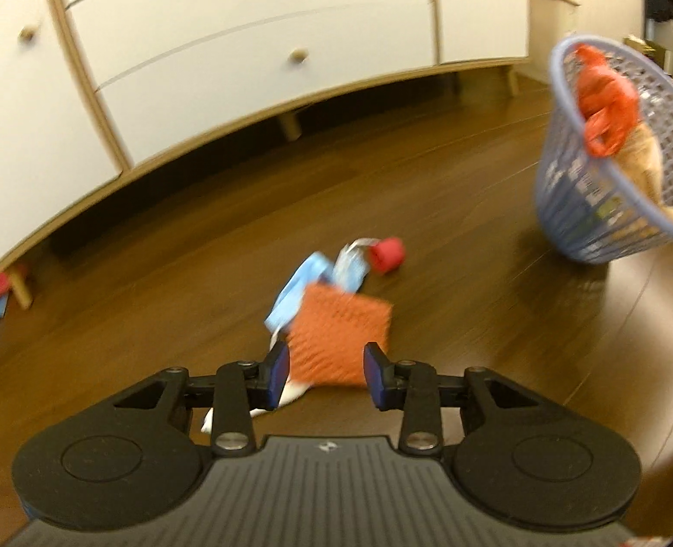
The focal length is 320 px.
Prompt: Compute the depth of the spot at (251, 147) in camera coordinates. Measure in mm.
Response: 666 mm or so.

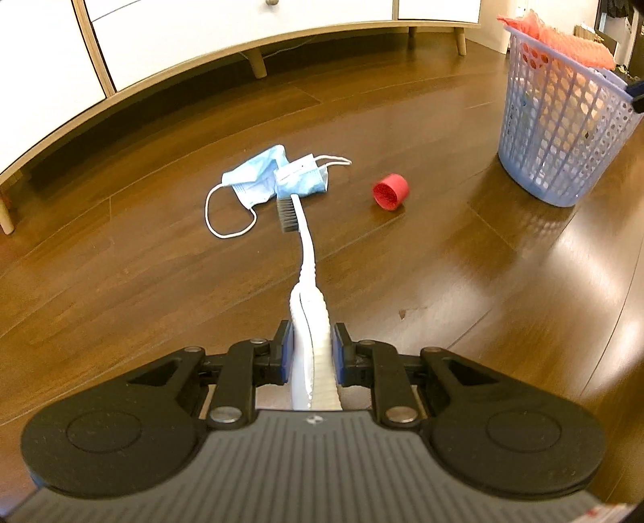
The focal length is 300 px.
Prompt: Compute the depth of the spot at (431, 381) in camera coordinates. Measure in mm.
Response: 78 mm or so.

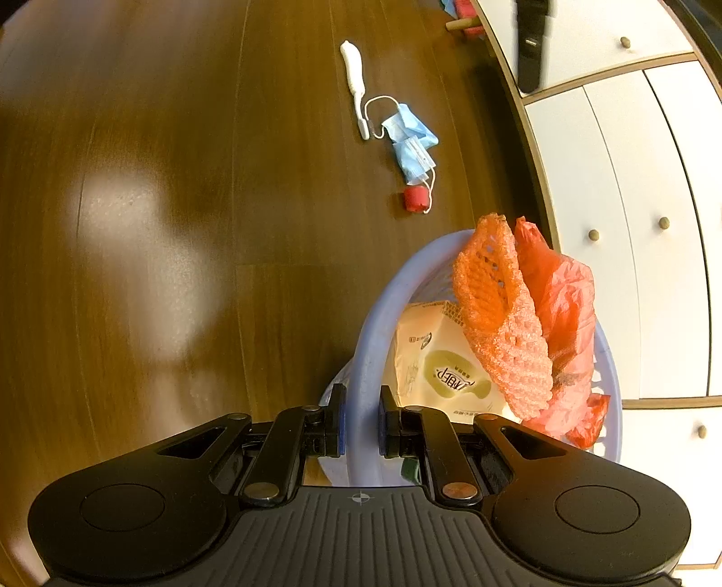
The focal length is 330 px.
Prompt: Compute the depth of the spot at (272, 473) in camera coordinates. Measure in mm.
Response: 62 mm or so.

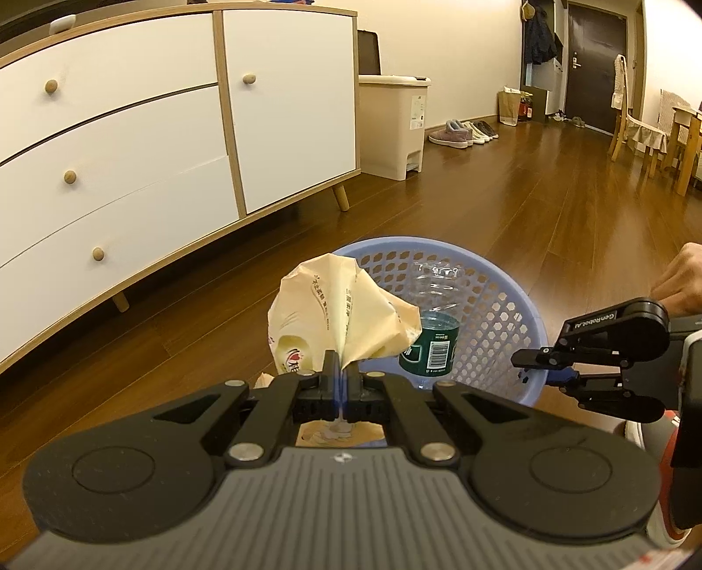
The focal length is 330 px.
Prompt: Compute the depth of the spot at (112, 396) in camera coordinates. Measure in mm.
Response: 445 mm or so.

